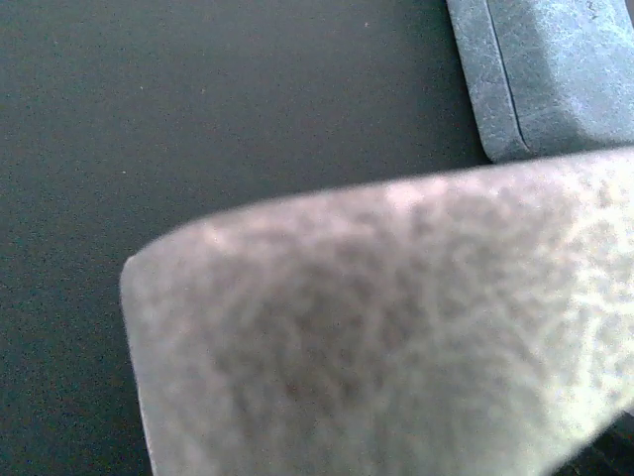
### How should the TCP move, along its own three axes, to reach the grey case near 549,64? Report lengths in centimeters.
right by 7 cm, then up by 7 cm, then forward by 7 cm

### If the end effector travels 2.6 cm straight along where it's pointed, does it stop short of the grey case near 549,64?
yep

